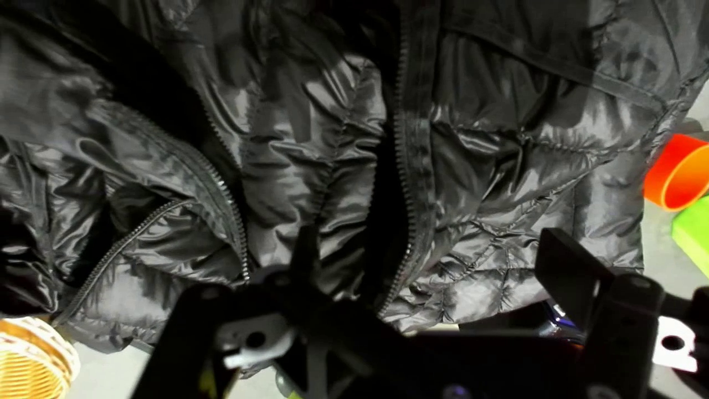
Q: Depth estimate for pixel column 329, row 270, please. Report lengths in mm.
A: Along the camera's viewing axis, pixel column 329, row 270 is 260 millimeters out.
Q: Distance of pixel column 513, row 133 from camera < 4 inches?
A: nope
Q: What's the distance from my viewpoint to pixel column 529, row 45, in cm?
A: The distance between the lens and pixel column 529, row 45 is 20.0 centimeters.
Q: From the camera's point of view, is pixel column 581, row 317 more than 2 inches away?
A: yep
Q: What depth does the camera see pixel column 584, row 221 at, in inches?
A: Pixel column 584, row 221 appears at a camera distance of 12.9 inches.
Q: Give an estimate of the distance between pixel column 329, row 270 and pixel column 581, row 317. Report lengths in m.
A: Pixel column 581, row 317 lies at a distance from pixel column 329, row 270 of about 0.157 meters.
